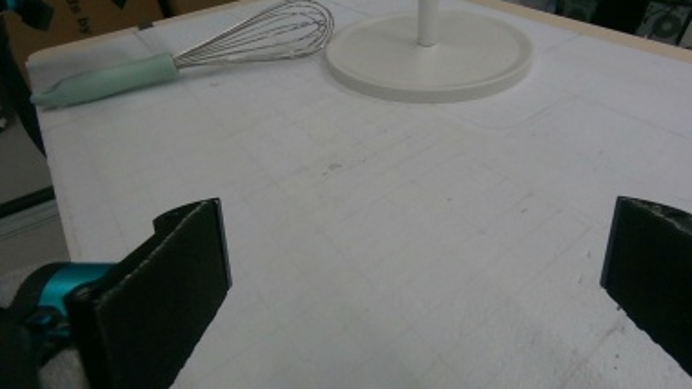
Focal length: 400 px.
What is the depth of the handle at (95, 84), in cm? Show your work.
True size ≈ 12.7 cm
Edges: (31, 101), (172, 65)
Size in the image = √((172 - 31)² + (101 - 65)²) = 146 px
Depth = focal length · true size / size in the image = 400 · 12.7 / 146 = 34.8 cm
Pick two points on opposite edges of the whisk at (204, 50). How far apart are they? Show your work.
True size ≈ 31.7 cm
Edges: (44, 90), (333, 18)
Size in the image = √((333 - 44)² + (90 - 18)²) = 298 px
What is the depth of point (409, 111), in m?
0.326
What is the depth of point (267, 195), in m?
0.257
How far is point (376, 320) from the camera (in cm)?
18.6
